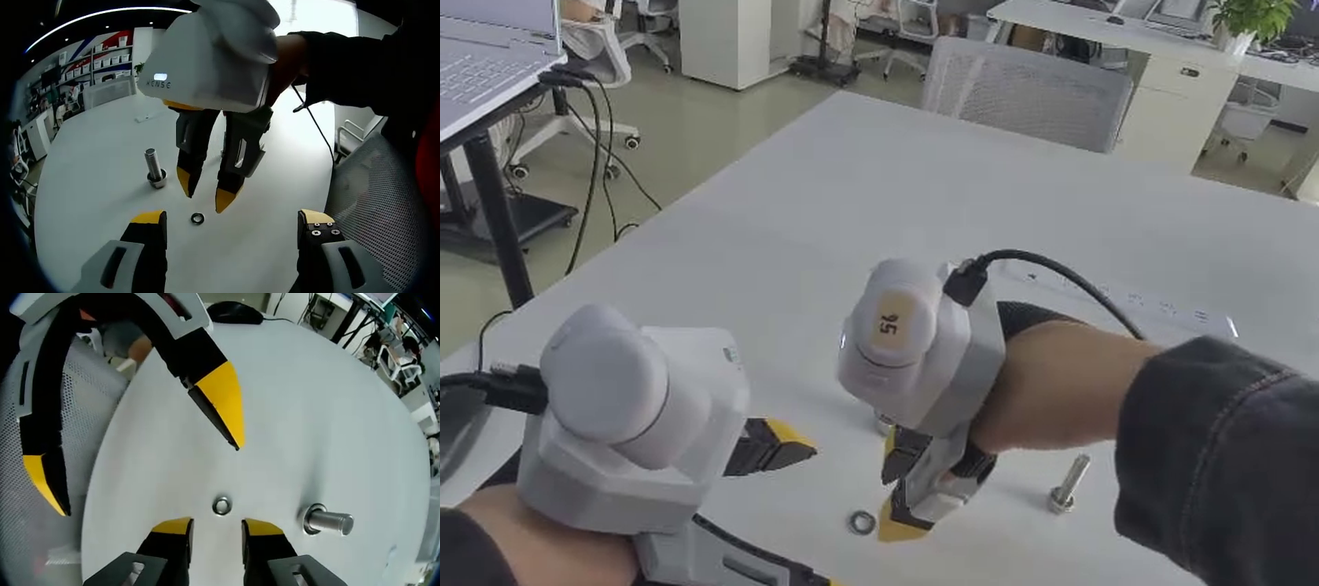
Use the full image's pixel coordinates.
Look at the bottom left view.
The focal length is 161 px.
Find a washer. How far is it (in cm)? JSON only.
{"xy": [221, 506], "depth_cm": 15.3}
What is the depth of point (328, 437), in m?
0.172
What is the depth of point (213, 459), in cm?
16.6
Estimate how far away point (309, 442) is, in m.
0.170
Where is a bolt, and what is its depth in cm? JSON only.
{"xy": [327, 521], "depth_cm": 10.4}
